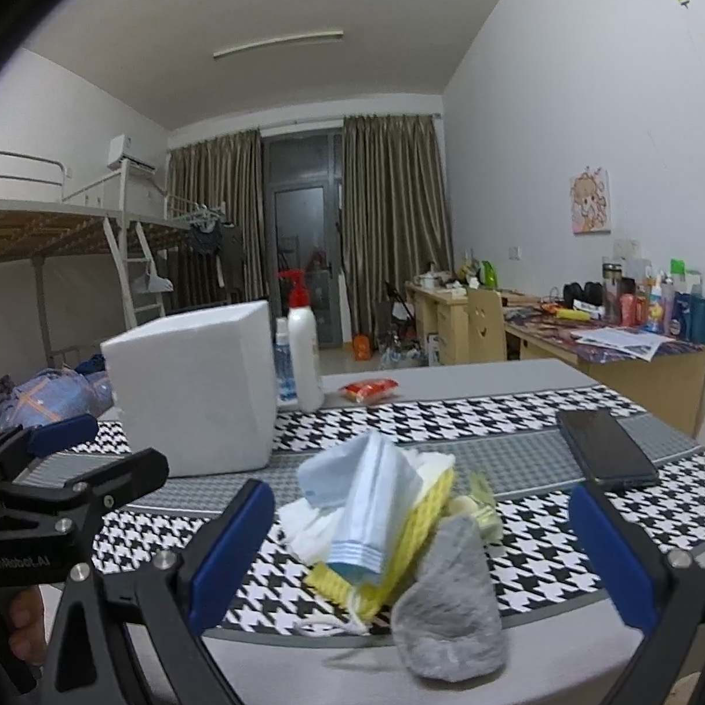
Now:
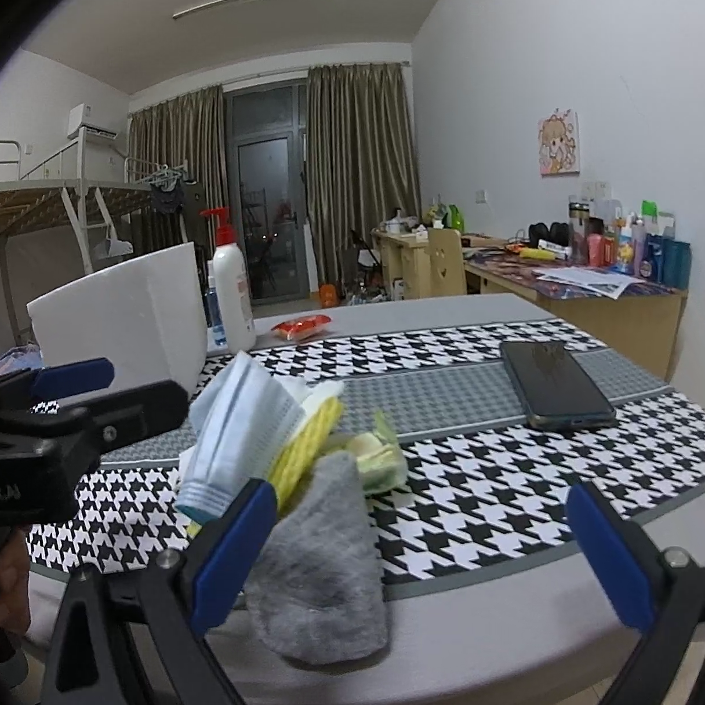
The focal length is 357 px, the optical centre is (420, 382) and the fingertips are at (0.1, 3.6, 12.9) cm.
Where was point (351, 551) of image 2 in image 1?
[481, 592]
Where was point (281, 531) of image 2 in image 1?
[429, 579]
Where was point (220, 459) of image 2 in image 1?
[372, 523]
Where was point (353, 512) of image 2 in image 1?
[481, 562]
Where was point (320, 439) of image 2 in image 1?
[441, 503]
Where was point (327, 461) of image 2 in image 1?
[448, 521]
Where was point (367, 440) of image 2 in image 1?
[465, 502]
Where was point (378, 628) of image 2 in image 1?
[501, 648]
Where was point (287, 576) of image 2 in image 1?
[430, 615]
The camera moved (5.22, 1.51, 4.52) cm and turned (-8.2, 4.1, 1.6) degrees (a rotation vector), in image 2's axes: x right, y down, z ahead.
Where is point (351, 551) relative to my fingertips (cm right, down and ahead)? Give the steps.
Match in image 1: (481, 592)
Lens distortion: too large to triangulate
Depth by eye ~ 13.6 cm
Right of the camera ~ -2.9 cm
Down from the camera ~ 7.1 cm
From the fingertips = (right, down, depth) - fingertips = (-2.9, 7.1, 13.6) - (0.1, 3.6, 12.9) = (-3.0, 3.5, 0.7) cm
If I closed now, would that point be between the fingertips? no
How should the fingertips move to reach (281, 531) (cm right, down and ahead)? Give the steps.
Match in image 1: (429, 579)
Lens distortion: too large to triangulate
Depth by eye ~ 13.0 cm
Right of the camera ~ -5.8 cm
Down from the camera ~ 6.2 cm
From the fingertips = (right, down, depth) - fingertips = (-5.8, 6.2, 13.0) - (0.1, 3.6, 12.9) = (-5.9, 2.6, 0.1) cm
If I closed now, would that point be between the fingertips? no
